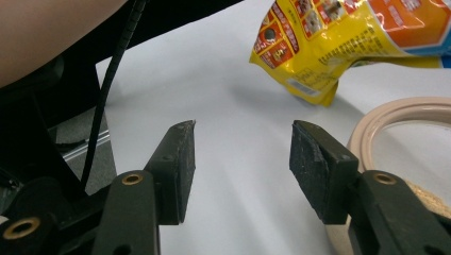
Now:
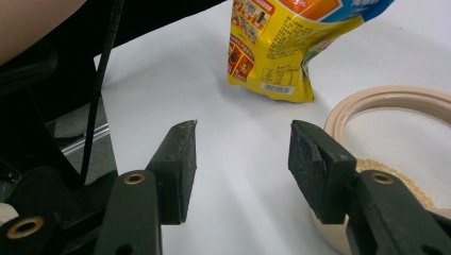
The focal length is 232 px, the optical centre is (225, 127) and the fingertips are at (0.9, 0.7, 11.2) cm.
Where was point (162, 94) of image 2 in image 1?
[166, 100]
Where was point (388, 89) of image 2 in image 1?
[427, 101]
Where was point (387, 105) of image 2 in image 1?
[424, 118]
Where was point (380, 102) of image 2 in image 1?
[416, 114]
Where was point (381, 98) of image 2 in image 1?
[418, 110]
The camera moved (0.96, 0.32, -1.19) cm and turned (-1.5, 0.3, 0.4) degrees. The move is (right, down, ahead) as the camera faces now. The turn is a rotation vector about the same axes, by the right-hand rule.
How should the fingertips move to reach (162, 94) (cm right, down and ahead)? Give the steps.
In image 1: (166, 100)
Lens distortion: small
Corrected for the turn = (166, 100) rotated by (1.5, -0.3, -0.4) degrees = (164, 94)
Disparity in x = 164 - 162 = 2 px, too small to triangulate
Estimated depth ≈ 30.9 cm
Right of the camera = (x - centre x) × depth / focal length = (162 - 225) × 30.9 / 232 = -8.4 cm
Down from the camera = (y - centre y) × depth / focal length = (94 - 127) × 30.9 / 232 = -4.4 cm
Offset = (right, down, depth) - fingertips = (-8.4, -4.4, 30.9) - (0.9, 0.7, 11.2) = (-9.3, -5.1, 19.7) cm
Is that point where the fingertips would close? no
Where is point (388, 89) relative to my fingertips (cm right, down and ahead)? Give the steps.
In image 1: (427, 101)
Lens distortion: small
Corrected for the turn = (427, 101) rotated by (1.5, -0.3, -0.4) degrees = (425, 94)
Disparity in x = 425 - 388 = 37 px
Pixels from centre = 425 - 225 = 200 px
Depth = (focal length × move right - pixels from centre × move ahead) / disparity = (232 × 0.96 - 200 × (-1.19)) / 37 = (222.72 - (-238)) / 37 = 460.72 / 37 = 12.5 cm
Right of the camera = (x - centre x) × depth / focal length = (388 - 225) × 12.5 / 232 = 8.8 cm
Down from the camera = (y - centre y) × depth / focal length = (89 - 127) × 12.5 / 232 = -2.0 cm
Offset = (right, down, depth) - fingertips = (8.8, -2.0, 12.5) - (0.9, 0.7, 11.2) = (7.9, -2.7, 1.3) cm
Is that point where the fingertips would close? no
